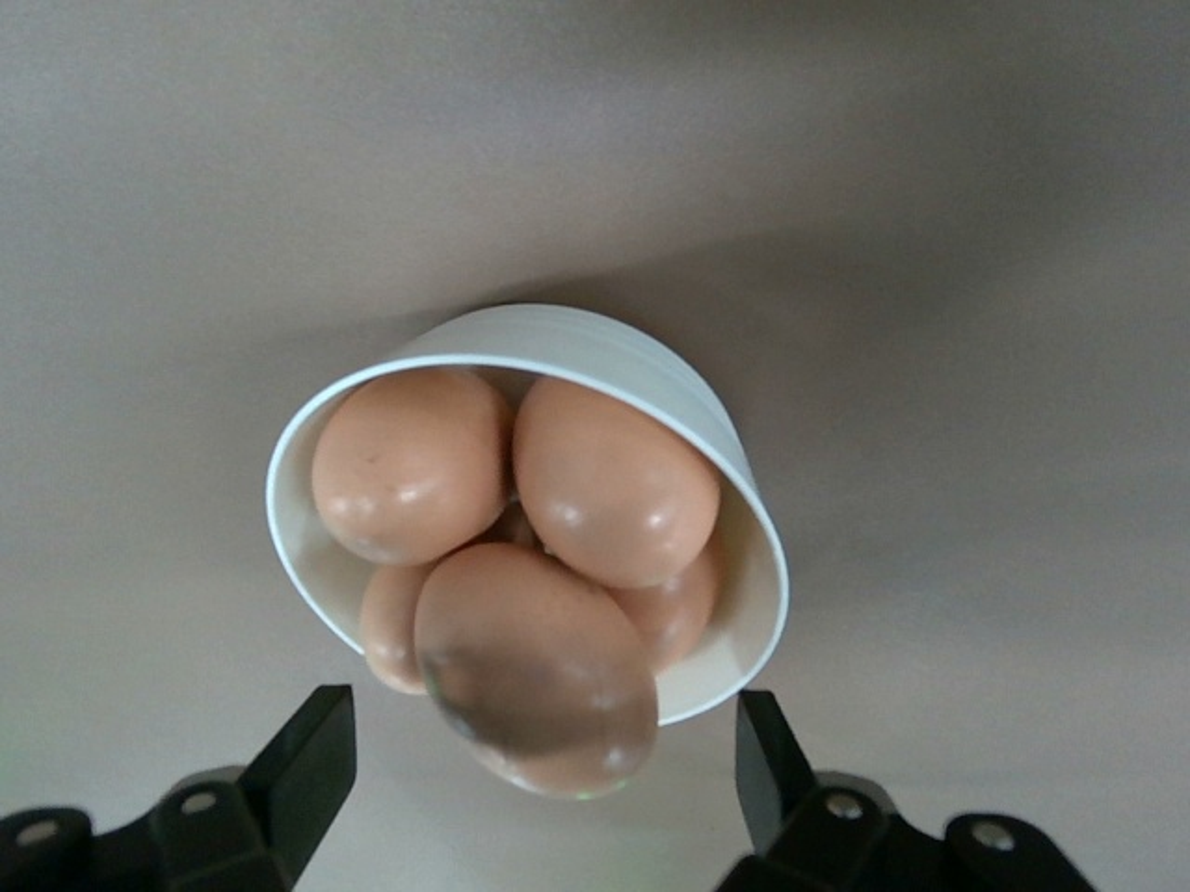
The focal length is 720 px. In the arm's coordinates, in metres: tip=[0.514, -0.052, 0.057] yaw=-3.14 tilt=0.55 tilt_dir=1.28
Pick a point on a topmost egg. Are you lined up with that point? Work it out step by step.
Topmost egg: pixel (534, 666)
Spot straight below the gripper: (552, 710)
Gap right in the picture ~ -0.002 m
Gap up in the picture ~ 0.022 m
Picture right, in the arm's axes = (cos(yaw), sin(yaw)) = (cos(-3.14), sin(-3.14)) = (-1.000, -0.002)
Picture up, in the arm's axes = (-sin(yaw), cos(yaw)) = (0.002, -1.000)
Move = gap right * picture right + gap up * picture up = -0.002 * (-1.000, -0.002) + 0.022 * (0.002, -1.000) = (0.002, -0.022) m
New position = tip + move = (0.514, -0.052) + (0.002, -0.022) = (0.516, -0.074) m
Length of the move = sqrt(0.002**2 + (-0.022)**2) = 0.022 m
Lined up (within 0.02 m)? 0.022 >= 0.02, so no
